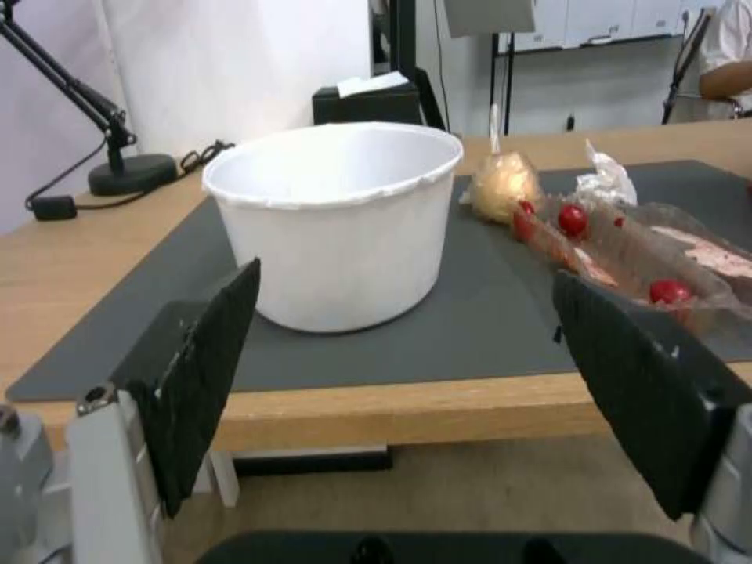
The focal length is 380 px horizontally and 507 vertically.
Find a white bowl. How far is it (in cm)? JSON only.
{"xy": [364, 253], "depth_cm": 29.0}
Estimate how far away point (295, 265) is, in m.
0.289
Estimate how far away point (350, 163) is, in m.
0.452
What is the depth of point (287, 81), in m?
0.826
